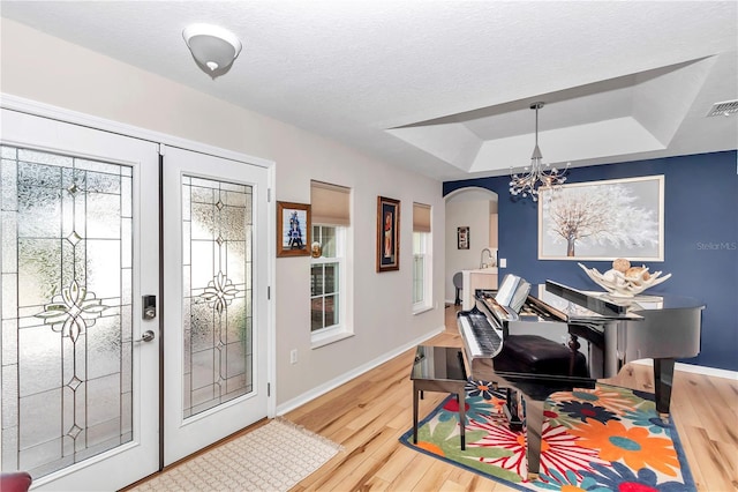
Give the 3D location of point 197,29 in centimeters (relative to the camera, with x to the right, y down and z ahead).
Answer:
(-81, -102, 165)

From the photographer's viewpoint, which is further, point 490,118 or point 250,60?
point 490,118

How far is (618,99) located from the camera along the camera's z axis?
3.26m

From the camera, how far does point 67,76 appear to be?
1.81 metres

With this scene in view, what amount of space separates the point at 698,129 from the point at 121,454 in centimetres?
494

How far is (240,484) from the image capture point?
2088mm

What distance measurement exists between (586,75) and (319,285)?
2.74m

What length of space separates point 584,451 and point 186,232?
3074 millimetres

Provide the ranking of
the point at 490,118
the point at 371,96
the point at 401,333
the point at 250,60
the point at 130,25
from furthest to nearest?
the point at 401,333 → the point at 490,118 → the point at 371,96 → the point at 250,60 → the point at 130,25

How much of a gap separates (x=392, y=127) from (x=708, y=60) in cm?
205

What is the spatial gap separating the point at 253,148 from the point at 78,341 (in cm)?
167

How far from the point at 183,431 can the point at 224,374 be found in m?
0.42

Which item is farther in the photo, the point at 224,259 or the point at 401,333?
the point at 401,333

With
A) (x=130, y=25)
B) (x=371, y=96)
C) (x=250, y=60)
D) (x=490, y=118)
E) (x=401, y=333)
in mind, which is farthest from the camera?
(x=401, y=333)

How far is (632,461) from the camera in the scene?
2.27 m

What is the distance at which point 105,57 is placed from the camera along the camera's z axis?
194cm

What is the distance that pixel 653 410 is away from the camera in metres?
2.94

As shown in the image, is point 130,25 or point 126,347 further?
point 126,347

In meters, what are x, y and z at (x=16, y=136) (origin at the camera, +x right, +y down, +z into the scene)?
(-1.66, -0.51, 1.64)

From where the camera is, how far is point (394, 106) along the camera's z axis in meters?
2.66

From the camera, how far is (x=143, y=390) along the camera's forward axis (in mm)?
2127

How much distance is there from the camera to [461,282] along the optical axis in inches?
295

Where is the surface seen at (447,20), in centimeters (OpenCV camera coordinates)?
(37, -104, 162)
